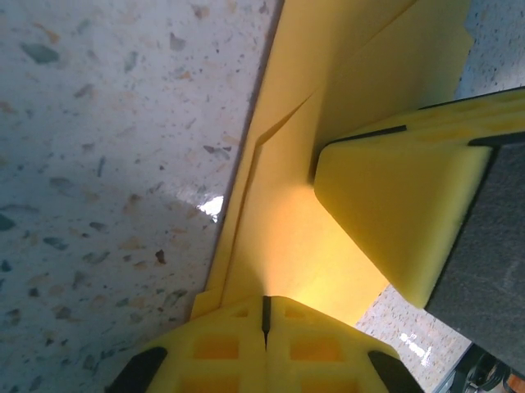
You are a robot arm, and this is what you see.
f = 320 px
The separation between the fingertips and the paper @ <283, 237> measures 0.023 meters.
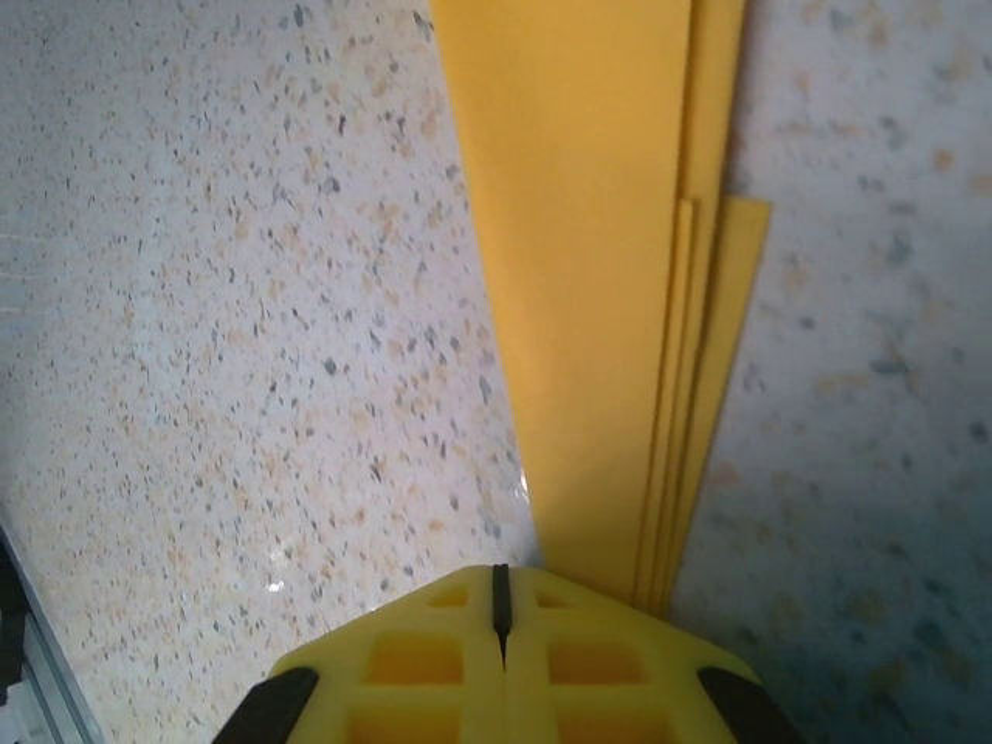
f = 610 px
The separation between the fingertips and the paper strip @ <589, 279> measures 0.051 meters.
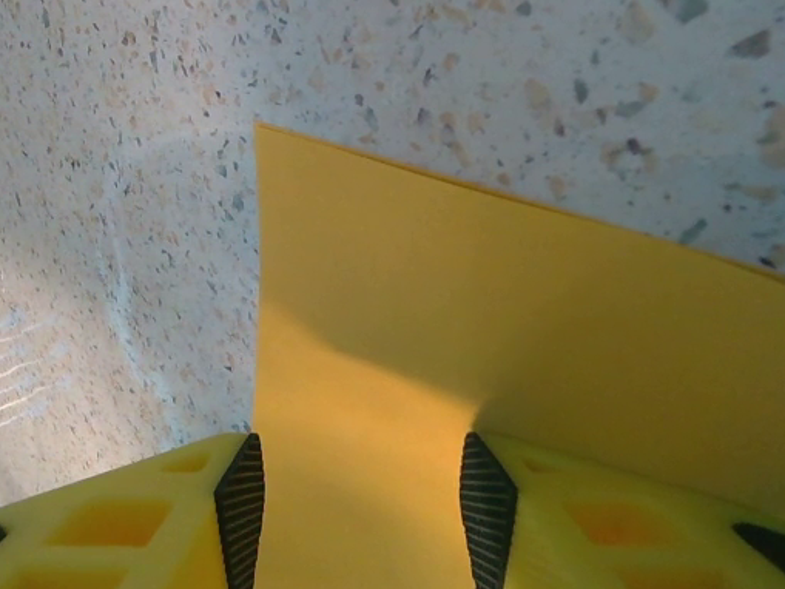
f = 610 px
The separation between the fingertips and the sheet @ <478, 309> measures 0.031 meters.
